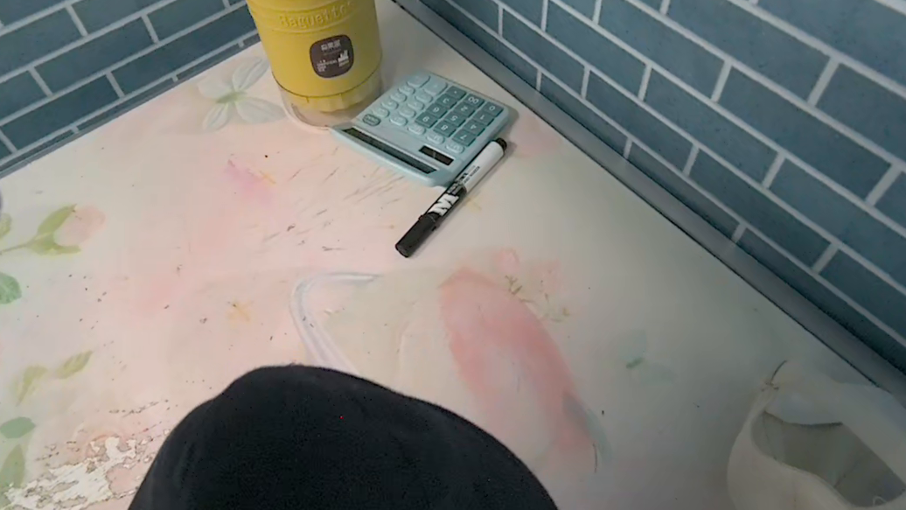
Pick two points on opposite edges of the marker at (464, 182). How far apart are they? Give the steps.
True size: about 14.5 cm
Endpoints: (399, 254), (503, 140)
Apparent size = sqrt((503 - 399)^2 + (254 - 140)^2) = 154 px
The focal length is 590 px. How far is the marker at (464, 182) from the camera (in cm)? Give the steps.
Depth = focal length * true size / apparent size = 590 * 14.5 / 154 = 55.6 cm
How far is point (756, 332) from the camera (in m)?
0.460
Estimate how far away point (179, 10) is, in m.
0.690
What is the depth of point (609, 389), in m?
0.447
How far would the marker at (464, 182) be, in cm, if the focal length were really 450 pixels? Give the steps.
Depth = focal length * true size / apparent size = 450 * 14.5 / 154 = 42.4 cm
